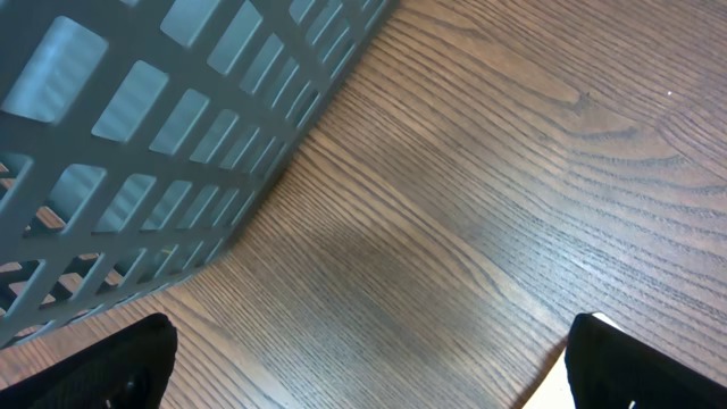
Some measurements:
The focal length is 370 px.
At what distance from the camera does the spot at pixel [418, 245] appear in centimeters?
Answer:
25.3 cm
Can you see whether the spot at pixel [302, 71] or the spot at pixel [549, 391] is farther from the camera?
Answer:
the spot at pixel [549, 391]
The spot at pixel [156, 115] and the spot at pixel [489, 198]: which of them is farther from the lens?
Answer:
the spot at pixel [489, 198]
I'd like to know which is nearer the camera: the spot at pixel [570, 270] or the spot at pixel [268, 275].
Answer:
the spot at pixel [570, 270]
What's the distance between the spot at pixel [549, 391] and the spot at pixel [489, 198] in centimeters?
Answer:
12.6 cm
